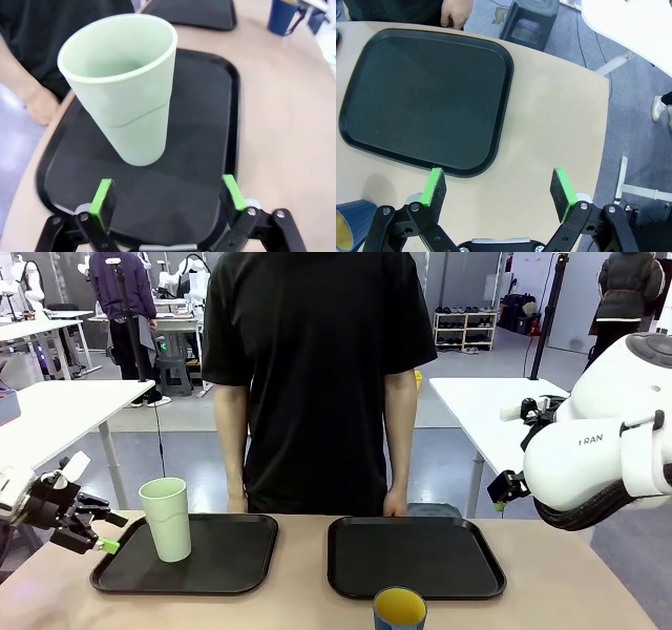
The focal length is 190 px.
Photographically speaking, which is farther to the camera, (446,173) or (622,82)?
(622,82)

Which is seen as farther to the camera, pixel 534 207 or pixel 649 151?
pixel 649 151

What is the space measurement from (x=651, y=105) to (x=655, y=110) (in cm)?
8.1

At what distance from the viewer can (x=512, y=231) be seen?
0.334 m

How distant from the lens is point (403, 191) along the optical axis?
0.313m

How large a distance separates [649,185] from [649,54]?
4.764 feet

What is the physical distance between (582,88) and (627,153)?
1.288m

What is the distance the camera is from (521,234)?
1.103 feet

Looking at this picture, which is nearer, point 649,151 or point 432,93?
point 432,93

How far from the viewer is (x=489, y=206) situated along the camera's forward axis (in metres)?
0.334

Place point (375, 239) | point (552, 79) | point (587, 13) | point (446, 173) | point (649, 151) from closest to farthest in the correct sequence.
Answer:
point (375, 239) < point (446, 173) < point (552, 79) < point (587, 13) < point (649, 151)

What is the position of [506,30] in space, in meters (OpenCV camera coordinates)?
(0.011, -0.636, 1.093)

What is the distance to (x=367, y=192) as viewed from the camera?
0.983 ft

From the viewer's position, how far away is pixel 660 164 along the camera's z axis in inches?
54.22

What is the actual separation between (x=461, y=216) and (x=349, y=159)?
0.876ft

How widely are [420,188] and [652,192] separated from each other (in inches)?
52.64

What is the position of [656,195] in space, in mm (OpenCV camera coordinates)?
(983, 427, 885)

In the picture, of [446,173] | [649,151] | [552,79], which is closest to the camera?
[446,173]

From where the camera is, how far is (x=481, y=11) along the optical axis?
1.289 metres

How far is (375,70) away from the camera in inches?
12.75

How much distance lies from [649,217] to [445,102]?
2033 mm

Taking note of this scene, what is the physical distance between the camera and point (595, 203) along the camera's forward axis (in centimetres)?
124.5

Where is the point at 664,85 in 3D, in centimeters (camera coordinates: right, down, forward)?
(176.0, -48.6, 149.7)
